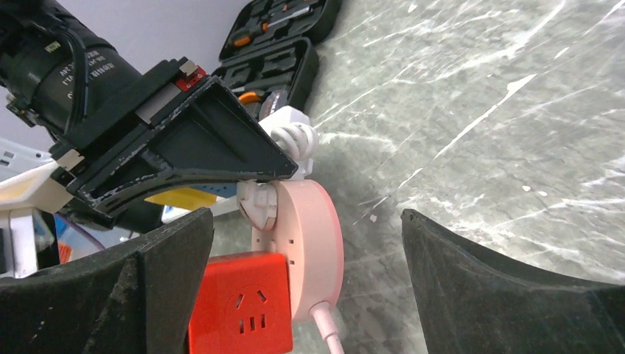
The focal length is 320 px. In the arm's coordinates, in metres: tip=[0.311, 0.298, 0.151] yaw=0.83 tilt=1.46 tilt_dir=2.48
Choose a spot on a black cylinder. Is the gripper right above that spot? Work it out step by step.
Black cylinder: pixel (37, 75)
Going straight down, the gripper lands at: (419, 278)
Offset right in the image ~ -0.100 m
Offset up in the image ~ 0.070 m
Image right, in the arm's axes = (cos(yaw), sin(yaw)) = (cos(0.83), sin(0.83)) = (0.675, 0.738)
Image up, in the arm's axes = (-sin(yaw), cos(yaw)) = (-0.738, 0.675)
Move = offset right * image right + offset up * image up = -0.100 * (0.675, 0.738) + 0.070 * (-0.738, 0.675) = (-0.119, -0.027) m
Target = tip + move = (0.311, 0.298) + (-0.119, -0.027) = (0.192, 0.271) m
Length of the move = sqrt((-0.119)**2 + (-0.027)**2) = 0.122 m
Lined up (within 0.02 m)? 0.122 >= 0.02, so no
